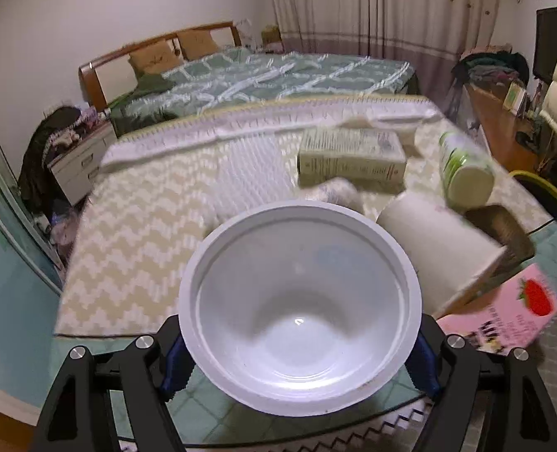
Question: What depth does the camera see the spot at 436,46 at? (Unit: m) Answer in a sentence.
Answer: The spot at 436,46 sits about 1.87 m away.

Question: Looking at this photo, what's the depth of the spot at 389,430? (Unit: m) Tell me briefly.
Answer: 0.10 m, roughly.

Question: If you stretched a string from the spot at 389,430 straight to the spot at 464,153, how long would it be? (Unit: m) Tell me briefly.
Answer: Around 0.26 m.

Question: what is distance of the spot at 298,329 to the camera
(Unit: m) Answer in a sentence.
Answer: I'd estimate 0.11 m.

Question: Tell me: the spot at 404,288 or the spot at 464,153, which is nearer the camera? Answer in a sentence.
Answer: I'd say the spot at 404,288.

